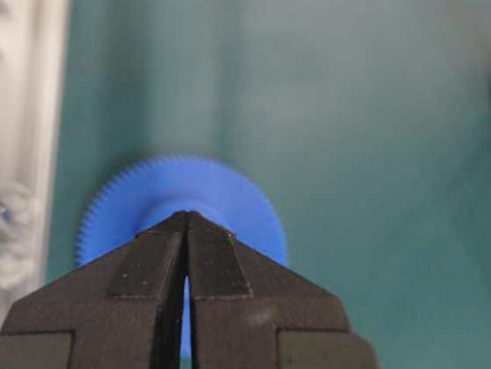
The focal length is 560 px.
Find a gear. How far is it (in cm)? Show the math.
Location: (124, 204)
Edges: (86, 211), (274, 210)
Size in the image = sqrt((274 - 86)^2 + (211 - 210)^2) = 188 px
Actual size ≈ 11.6 cm
Depth = focal length * actual size / size in the image = 560 * 11.6 / 188 = 34.6 cm
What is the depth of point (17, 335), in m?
0.09
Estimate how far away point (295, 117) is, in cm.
39.4
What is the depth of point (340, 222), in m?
0.36
